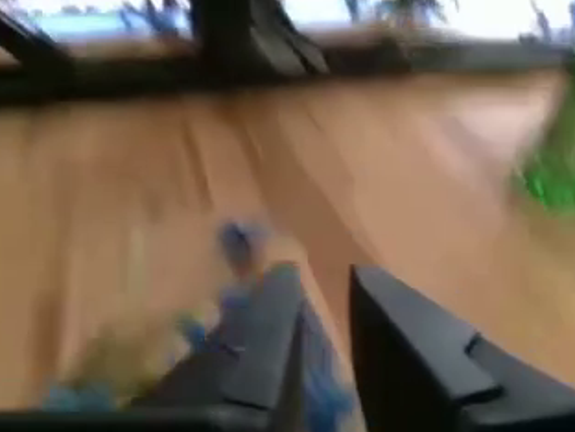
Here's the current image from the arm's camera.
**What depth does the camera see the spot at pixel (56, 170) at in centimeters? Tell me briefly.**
I'd say 41.9 centimetres.

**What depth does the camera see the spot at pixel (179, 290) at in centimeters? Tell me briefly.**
I'd say 32.0 centimetres.

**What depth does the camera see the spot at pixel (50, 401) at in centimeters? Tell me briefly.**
I'd say 25.8 centimetres.

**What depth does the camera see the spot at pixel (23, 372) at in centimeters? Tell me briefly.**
I'd say 27.2 centimetres.

